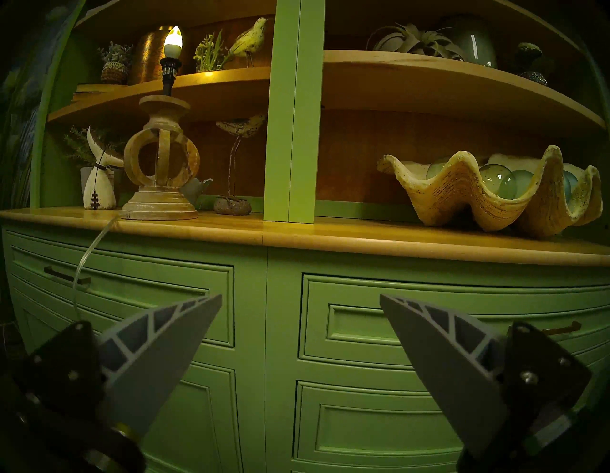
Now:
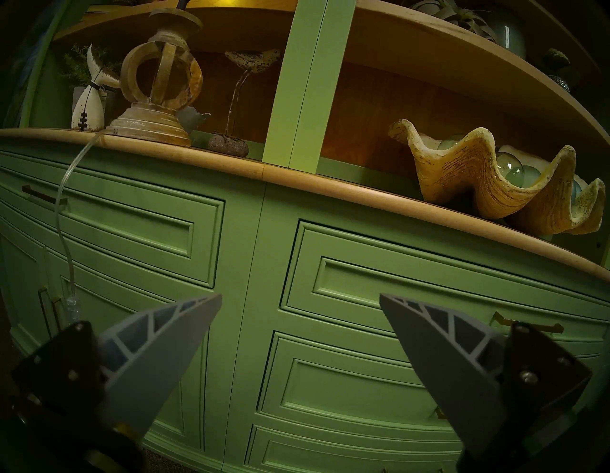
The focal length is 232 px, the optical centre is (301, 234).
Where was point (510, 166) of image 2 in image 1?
[500, 176]
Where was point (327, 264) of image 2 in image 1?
[336, 311]
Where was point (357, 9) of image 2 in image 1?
[325, 64]
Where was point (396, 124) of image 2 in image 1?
[382, 160]
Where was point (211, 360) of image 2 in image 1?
[241, 414]
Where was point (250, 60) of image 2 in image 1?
[239, 128]
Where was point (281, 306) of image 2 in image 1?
[300, 356]
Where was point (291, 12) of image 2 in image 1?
[266, 80]
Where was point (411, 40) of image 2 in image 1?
[381, 79]
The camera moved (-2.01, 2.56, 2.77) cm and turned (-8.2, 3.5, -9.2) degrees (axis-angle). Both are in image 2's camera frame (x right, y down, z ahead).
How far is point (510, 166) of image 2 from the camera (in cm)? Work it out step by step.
In image 1: (500, 176)
Lens distortion: too large to triangulate
Estimated depth: about 41.8 cm
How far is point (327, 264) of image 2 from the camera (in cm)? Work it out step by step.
In image 1: (336, 311)
Lens distortion: small
With the camera's turn undone = (336, 311) rotated by (8.2, -3.5, 9.2) degrees = (311, 279)
Shift in x = 311 - 327 = -16 px
Pixels from centre = 311 - 301 = 10 px
Depth = (focal length * move right - pixels from centre * move ahead) / shift = (232 * (-2.01) - 10 * 2.77) / (-16) = (-466.32 - 27.7) / (-16) = -494.02 / (-16) = 30.9 cm
